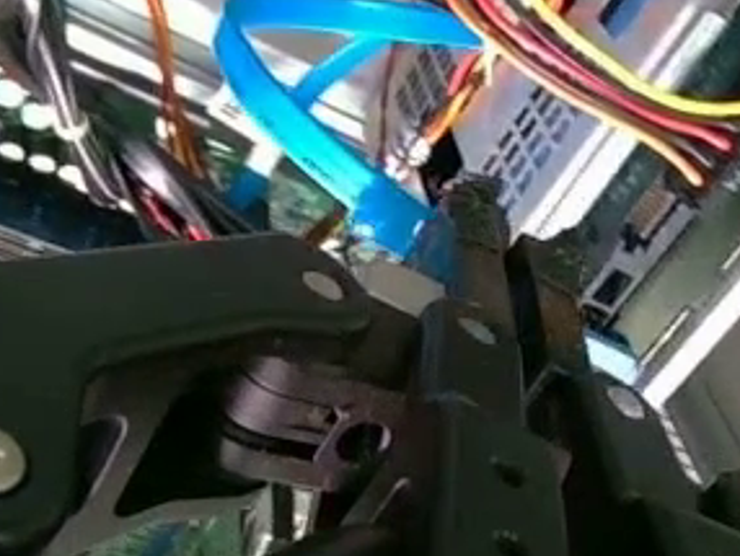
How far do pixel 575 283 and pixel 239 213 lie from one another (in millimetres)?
141

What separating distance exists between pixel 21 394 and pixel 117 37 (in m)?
0.250

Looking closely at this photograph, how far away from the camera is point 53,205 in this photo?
0.308 m

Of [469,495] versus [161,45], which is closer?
[469,495]

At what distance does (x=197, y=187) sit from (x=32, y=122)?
66 millimetres

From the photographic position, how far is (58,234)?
0.303m

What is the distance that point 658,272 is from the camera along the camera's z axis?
0.196 meters

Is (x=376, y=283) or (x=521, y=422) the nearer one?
(x=521, y=422)

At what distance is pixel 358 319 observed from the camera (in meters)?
0.113

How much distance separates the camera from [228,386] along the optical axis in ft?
0.347

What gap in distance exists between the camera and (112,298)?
0.094 metres

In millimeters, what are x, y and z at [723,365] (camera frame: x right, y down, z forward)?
(100, 25, 285)

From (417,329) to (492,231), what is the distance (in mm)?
37

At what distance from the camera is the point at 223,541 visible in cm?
34.3

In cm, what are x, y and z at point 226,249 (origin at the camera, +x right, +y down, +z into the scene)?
(-1.5, -0.3, 11.0)

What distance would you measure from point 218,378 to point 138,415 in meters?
0.011

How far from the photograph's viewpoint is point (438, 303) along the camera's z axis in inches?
4.86

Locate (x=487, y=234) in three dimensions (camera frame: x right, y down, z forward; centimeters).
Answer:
(1.7, -0.6, 15.2)

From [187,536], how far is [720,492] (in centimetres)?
29.1

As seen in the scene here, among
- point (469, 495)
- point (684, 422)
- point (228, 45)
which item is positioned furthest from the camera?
point (684, 422)

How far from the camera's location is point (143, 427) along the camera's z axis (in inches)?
3.81

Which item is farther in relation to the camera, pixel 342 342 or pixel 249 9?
pixel 249 9

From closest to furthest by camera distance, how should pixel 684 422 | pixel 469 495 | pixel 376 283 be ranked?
pixel 469 495, pixel 376 283, pixel 684 422
